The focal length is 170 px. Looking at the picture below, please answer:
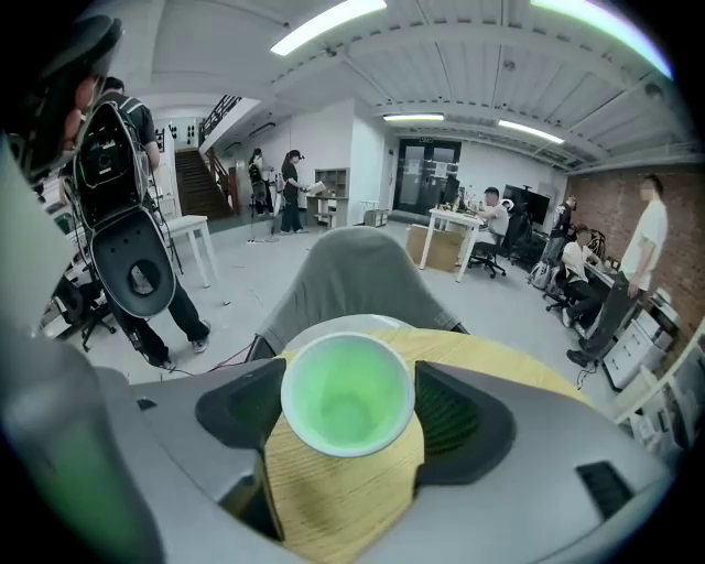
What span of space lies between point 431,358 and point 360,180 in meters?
4.098

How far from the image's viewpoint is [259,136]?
12.801 ft

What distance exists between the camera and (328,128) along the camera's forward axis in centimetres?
292.3

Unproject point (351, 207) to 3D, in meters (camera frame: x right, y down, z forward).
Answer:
(0.043, -1.637, 3.601)

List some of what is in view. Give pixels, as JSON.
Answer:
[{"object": "green cup", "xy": [345, 397]}]

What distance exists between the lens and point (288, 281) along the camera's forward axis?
171.3 cm

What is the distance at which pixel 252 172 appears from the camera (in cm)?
306.5

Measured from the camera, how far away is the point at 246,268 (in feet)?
6.301

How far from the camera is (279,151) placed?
12.464 ft

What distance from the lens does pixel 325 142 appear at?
3109 millimetres

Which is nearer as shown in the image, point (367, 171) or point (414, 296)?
point (414, 296)

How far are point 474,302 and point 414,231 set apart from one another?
113.8 cm

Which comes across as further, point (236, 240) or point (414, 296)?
point (236, 240)

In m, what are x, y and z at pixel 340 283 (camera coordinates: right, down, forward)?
(-0.027, 0.011, 0.486)

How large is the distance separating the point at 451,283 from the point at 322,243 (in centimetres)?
194.1

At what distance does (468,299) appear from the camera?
159.4 centimetres

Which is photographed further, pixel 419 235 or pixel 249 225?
pixel 249 225

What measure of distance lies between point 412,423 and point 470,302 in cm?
188.0
